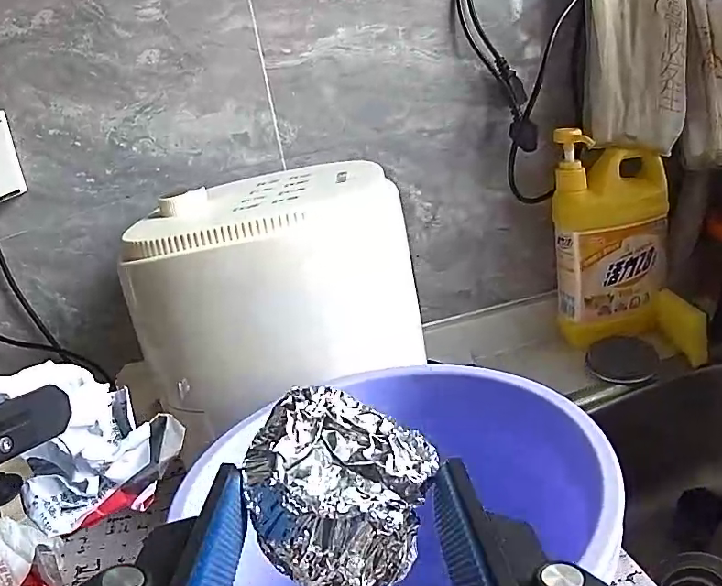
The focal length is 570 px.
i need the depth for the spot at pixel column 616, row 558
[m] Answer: Around 0.173m
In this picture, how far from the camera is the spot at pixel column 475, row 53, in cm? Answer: Around 54.3cm
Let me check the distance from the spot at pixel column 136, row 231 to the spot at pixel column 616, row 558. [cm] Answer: Around 34.0cm
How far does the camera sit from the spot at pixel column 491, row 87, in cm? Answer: Around 55.8cm
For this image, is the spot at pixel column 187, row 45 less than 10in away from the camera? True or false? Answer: False
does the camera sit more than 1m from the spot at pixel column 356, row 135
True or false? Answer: False
